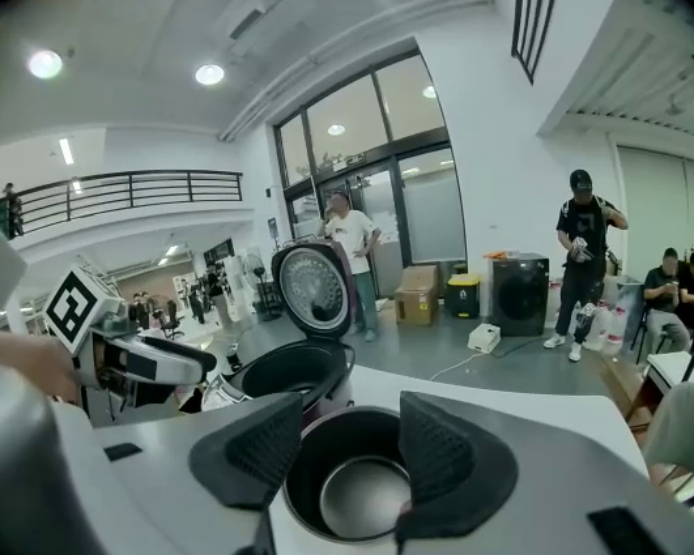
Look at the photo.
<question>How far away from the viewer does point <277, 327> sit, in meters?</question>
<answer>Its depth is about 3.495 m.</answer>
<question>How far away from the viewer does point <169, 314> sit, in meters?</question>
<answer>Its depth is about 4.316 m.</answer>
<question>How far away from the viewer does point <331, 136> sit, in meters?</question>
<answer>Its depth is about 3.453 m.</answer>
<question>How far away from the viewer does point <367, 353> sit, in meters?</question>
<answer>Its depth is about 2.086 m.</answer>
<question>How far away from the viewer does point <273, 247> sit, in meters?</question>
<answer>Its depth is about 4.391 m.</answer>
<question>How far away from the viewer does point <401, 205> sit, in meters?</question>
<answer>Its depth is about 3.079 m.</answer>
